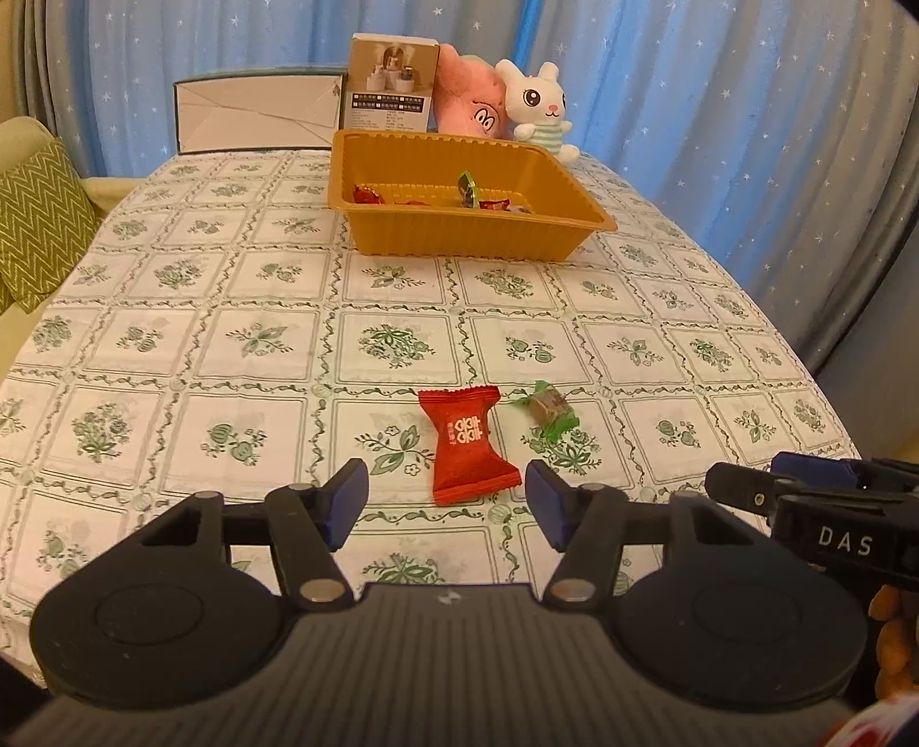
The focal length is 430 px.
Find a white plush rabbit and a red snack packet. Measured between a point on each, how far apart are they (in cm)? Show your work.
White plush rabbit: pixel (534, 102), depth ≈ 56.6 cm
Red snack packet: pixel (467, 465), depth ≈ 22.2 cm
Offset in the image plane ≈ 47.3 cm
Depth offset = 56.6 - 22.2 = 34.4 cm
Straight-line distance = √(offset in the image plane² + depth offset²) = √(47.3² + 34.4²) = 58.5 cm
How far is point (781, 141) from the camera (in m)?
0.719
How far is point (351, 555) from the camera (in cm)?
19.4
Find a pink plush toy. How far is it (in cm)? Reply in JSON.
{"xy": [470, 92], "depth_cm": 58.0}
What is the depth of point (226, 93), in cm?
47.9
